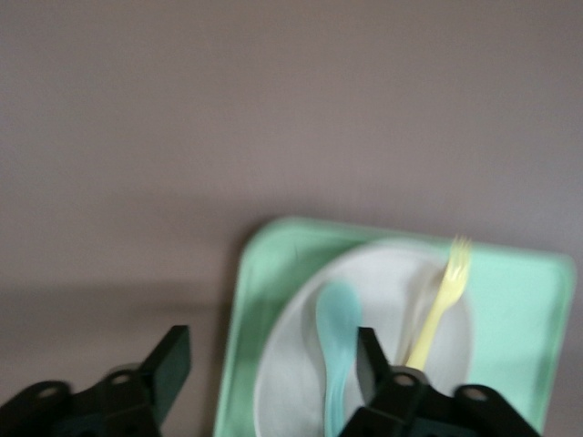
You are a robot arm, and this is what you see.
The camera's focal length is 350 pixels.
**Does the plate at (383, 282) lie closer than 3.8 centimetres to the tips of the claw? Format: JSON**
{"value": false}

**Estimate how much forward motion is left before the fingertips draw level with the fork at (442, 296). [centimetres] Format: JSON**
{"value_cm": 6.4}

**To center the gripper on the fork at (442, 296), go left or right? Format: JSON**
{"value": "right"}

